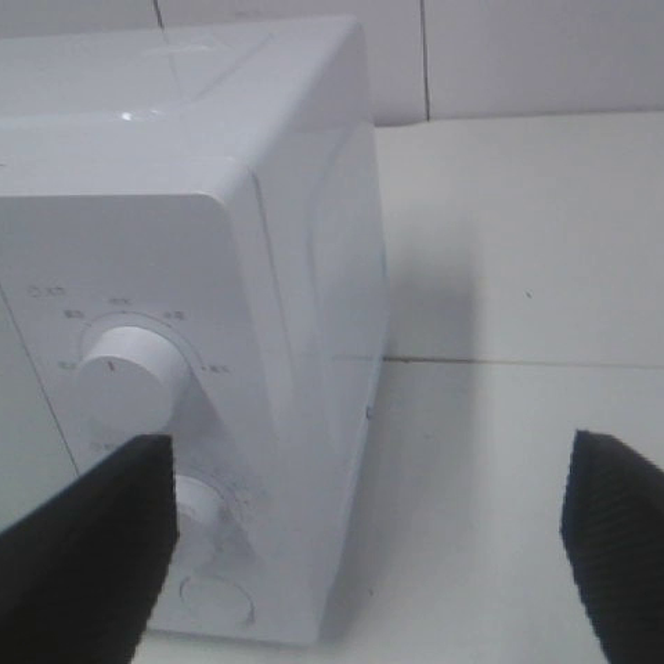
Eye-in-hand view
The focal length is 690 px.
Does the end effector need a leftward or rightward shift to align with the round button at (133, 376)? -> The round button at (133, 376)? left.
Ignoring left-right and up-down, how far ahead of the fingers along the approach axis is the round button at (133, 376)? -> 120 mm in the pointing direction.
